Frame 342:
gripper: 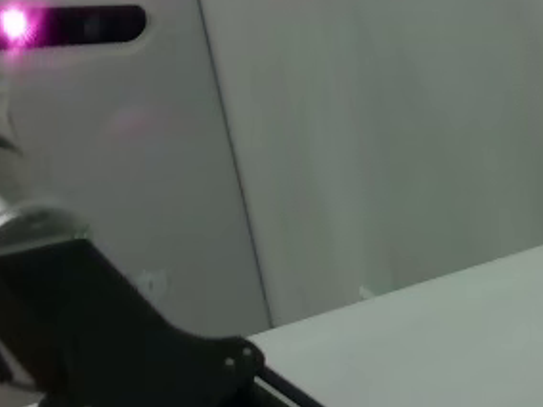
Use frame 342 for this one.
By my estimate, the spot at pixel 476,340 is 0.72 m from the camera.
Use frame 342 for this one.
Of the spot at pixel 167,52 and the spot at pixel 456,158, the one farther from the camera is the spot at pixel 167,52.
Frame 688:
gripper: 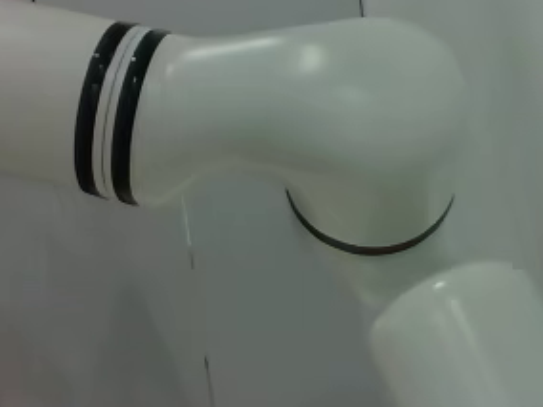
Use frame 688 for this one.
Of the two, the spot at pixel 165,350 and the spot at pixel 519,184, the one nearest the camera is the spot at pixel 519,184.
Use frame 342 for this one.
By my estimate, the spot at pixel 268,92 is 1.90 m from the camera.
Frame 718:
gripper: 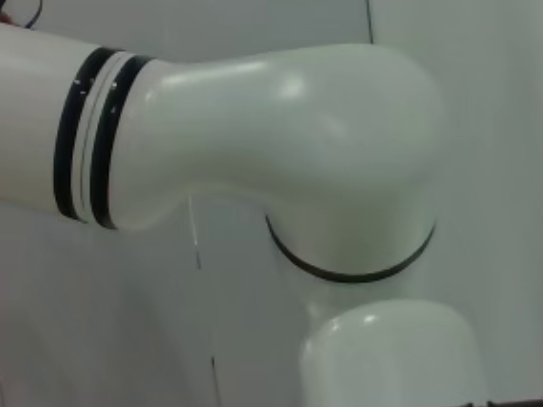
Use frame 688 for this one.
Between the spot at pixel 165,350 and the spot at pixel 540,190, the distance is 0.87 m.
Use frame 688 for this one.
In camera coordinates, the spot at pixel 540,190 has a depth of 1.49 m.
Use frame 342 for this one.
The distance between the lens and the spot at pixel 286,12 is 1.74 m.
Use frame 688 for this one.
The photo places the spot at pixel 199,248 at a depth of 2.10 m.
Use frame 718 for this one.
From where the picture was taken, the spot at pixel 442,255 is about 1.90 m away.
